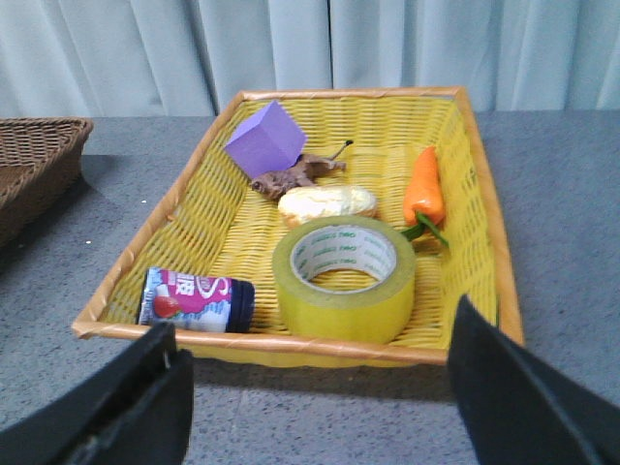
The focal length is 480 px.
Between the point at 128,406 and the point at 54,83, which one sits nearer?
the point at 128,406

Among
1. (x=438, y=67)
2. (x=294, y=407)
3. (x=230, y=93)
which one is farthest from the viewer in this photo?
(x=230, y=93)

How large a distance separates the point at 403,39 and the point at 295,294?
479mm

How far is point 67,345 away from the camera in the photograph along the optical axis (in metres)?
0.396

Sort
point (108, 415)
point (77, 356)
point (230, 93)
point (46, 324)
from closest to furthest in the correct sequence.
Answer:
point (108, 415)
point (77, 356)
point (46, 324)
point (230, 93)

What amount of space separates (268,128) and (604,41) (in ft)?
1.561

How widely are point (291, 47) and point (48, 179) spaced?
36.7 cm

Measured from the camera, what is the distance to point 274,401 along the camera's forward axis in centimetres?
33.9

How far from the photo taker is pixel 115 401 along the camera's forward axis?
8.1 cm

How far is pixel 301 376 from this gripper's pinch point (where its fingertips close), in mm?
253

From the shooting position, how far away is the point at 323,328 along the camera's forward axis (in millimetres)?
341

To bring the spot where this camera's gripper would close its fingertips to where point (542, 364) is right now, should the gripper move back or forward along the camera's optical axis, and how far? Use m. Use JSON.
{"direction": "back", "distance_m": 0.029}

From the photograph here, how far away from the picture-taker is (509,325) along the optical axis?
30.2cm

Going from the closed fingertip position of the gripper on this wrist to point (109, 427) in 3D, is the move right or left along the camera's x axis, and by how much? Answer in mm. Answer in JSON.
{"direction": "left", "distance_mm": 35}

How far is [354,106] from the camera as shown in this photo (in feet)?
1.932

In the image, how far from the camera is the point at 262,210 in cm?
51.7

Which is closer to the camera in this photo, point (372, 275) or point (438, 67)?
point (372, 275)

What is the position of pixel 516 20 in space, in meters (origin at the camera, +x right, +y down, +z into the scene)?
(0.277, -0.264, 0.635)

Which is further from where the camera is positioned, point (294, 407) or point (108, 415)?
point (294, 407)

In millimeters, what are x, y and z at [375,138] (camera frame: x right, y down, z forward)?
(86, -105, 599)

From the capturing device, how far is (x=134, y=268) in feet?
1.249

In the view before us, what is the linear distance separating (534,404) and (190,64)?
730 millimetres

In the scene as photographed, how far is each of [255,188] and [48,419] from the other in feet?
1.445

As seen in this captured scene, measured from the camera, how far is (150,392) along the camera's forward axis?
3.70 inches

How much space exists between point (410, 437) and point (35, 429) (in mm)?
283

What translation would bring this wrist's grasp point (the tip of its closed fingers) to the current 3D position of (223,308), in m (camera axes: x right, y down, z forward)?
(-0.063, 0.031, 0.228)

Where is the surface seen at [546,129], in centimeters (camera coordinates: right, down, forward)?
(32.2, -12.4, 64.7)
